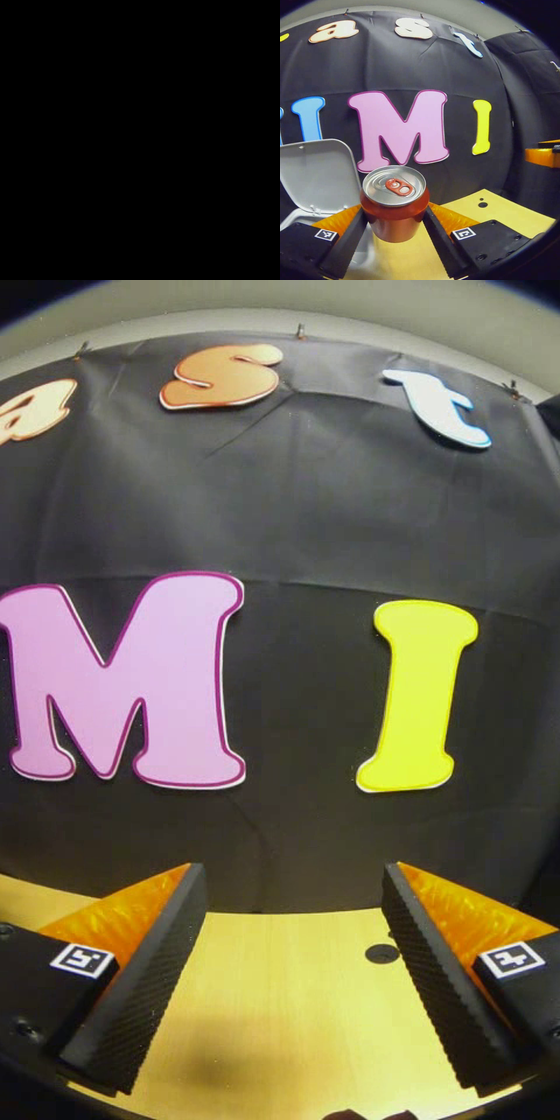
Depth-wise, point column 400, row 221 or point column 293, row 132: which comes first? Answer in a sentence. Answer: It looks like point column 400, row 221 is nearer.
Checking: how far is point column 402, row 218 from my camera right now? Answer in a sentence. Answer: The depth is 8.2 cm.
In this image, which is closer: point column 384, row 61 or the red pop can at column 394, row 208? Answer in a sentence. Answer: The red pop can at column 394, row 208 is nearer.
need distance point column 384, row 61 to the red pop can at column 394, row 208
Tell me briefly. Answer: Best guess: 49.3 cm.
